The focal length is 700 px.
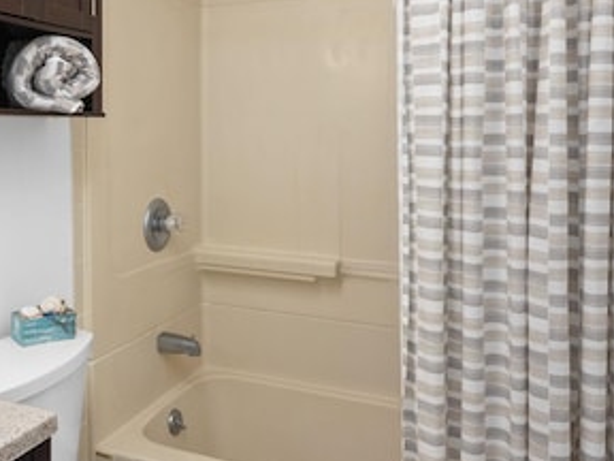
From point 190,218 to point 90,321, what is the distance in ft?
2.38

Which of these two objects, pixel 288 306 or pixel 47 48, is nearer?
pixel 47 48

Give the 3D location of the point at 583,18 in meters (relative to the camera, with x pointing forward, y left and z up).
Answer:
(1.60, -0.57, 0.45)

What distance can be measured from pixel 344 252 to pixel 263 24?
0.88m

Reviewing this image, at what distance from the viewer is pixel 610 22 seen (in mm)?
1547

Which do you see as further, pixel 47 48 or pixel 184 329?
pixel 184 329

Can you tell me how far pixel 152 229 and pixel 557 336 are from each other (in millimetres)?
1288

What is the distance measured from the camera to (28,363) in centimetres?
145

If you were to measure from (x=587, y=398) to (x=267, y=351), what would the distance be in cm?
131

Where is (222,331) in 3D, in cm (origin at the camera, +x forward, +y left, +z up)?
(272, 33, -39)

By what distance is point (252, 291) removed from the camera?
2695 mm

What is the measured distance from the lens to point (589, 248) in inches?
62.2

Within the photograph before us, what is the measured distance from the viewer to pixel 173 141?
245 centimetres

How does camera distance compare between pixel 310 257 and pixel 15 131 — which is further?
pixel 310 257

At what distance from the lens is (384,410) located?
2540 mm

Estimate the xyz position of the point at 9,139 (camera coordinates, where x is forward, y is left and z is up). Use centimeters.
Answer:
(164, 73, 22)

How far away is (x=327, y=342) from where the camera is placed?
2616mm

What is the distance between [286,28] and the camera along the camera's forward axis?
2552 mm

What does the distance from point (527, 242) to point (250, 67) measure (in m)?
1.35

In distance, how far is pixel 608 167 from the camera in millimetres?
1572

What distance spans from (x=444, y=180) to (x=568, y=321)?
0.39 m
